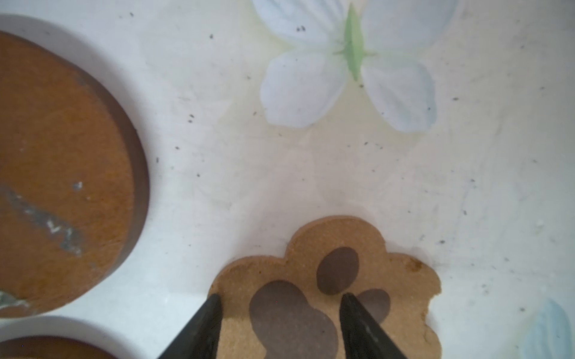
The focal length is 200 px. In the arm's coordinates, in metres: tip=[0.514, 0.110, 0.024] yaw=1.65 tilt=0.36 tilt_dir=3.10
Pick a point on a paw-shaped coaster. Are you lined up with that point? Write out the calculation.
Paw-shaped coaster: pixel (280, 294)
Where the gripper would land: (278, 294)
Error right in the image ≈ 0.001 m
Error up in the image ≈ 0.000 m
Image right, in the arm's axes = (cos(yaw), sin(yaw)) = (cos(1.65), sin(1.65)) = (-0.079, 0.997)
Image up, in the arm's axes = (-sin(yaw), cos(yaw)) = (-0.997, -0.079)
Move = error right · image right + error up · image up = 0.001 · (-0.079, 0.997) + 0.000 · (-0.997, -0.079) = (0.000, 0.001) m
New position = tip + move = (0.514, 0.110) + (0.000, 0.001) = (0.514, 0.111) m
Distance to move = √(0.000² + 0.001²) = 0.001 m
Lined up (within 0.02 m)? 0.001 < 0.02, so yes
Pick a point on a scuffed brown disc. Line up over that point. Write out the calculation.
Scuffed brown disc: pixel (75, 186)
Where the gripper would land: (278, 294)
Error right in the image ≈ -0.084 m
Error up in the image ≈ 0.054 m
Image right, in the arm's axes = (cos(yaw), sin(yaw)) = (cos(1.65), sin(1.65)) = (-0.079, 0.997)
Image up, in the arm's axes = (-sin(yaw), cos(yaw)) = (-0.997, -0.079)
Move = error right · image right + error up · image up = -0.084 · (-0.079, 0.997) + 0.054 · (-0.997, -0.079) = (-0.047, -0.088) m
New position = tip + move = (0.514, 0.110) + (-0.047, -0.088) = (0.467, 0.022) m
Distance to move = √((-0.047)² + (-0.088)²) = 0.100 m
Lined up already (within 0.02 m)? 0.100 ≥ 0.02, so no
